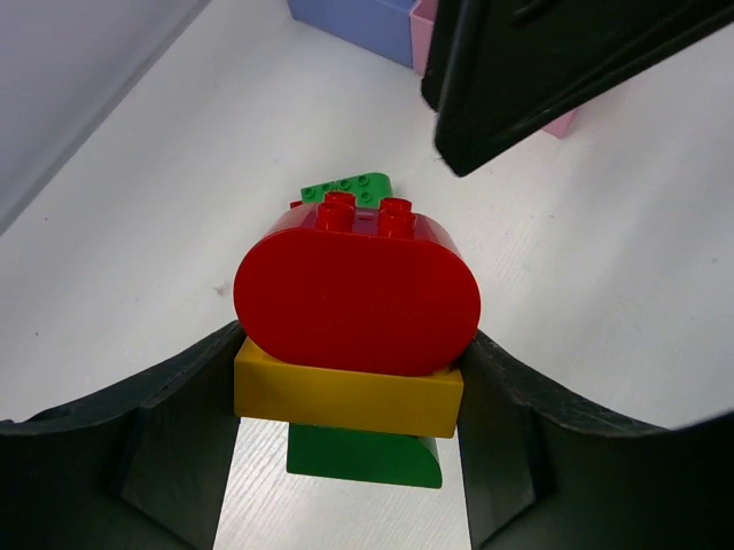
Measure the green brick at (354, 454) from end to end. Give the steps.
True size ≈ 4.4 cm
Opposite edges: (288, 448), (438, 463)
Apparent size = √((438 − 288)² + (463 − 448)²) = 151 px
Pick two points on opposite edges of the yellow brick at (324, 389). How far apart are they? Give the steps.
True size ≈ 6.1 cm
Opposite edges: (234, 376), (458, 410)
Apparent size = √((458 − 234)² + (410 − 376)²) = 227 px
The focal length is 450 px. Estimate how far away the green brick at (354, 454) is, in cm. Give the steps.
Depth = focal length × true size / apparent size = 450 × 4.4 / 151 = 13.1 cm
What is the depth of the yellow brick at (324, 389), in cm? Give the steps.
Depth = focal length × true size / apparent size = 450 × 6.1 / 227 = 12.1 cm
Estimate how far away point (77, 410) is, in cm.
7.6
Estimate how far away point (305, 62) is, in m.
0.487
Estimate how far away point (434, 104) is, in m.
0.182
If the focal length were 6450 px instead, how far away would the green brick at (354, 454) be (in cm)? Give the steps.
Depth = focal length × true size / apparent size = 6450 × 4.4 / 151 = 187.9 cm
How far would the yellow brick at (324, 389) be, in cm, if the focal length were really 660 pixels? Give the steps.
Depth = focal length × true size / apparent size = 660 × 6.1 / 227 = 17.7 cm
